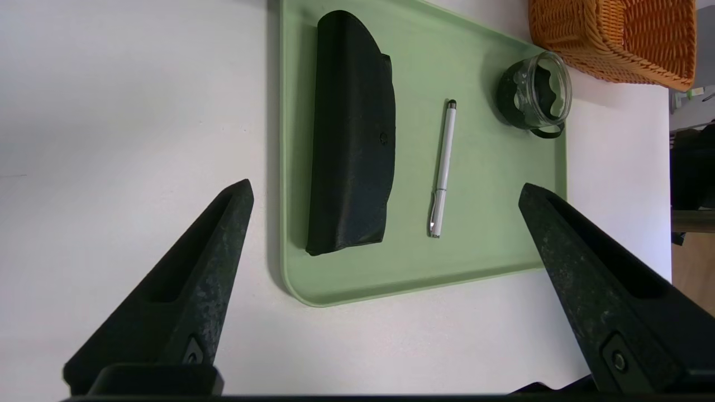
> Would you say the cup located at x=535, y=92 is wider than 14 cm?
no
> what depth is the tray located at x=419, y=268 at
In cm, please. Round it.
34 cm
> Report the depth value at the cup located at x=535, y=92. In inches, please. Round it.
15 in
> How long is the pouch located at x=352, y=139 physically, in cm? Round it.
17 cm
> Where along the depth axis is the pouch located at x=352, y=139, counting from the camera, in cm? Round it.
26 cm
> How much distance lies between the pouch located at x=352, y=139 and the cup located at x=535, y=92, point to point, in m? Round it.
0.25 m
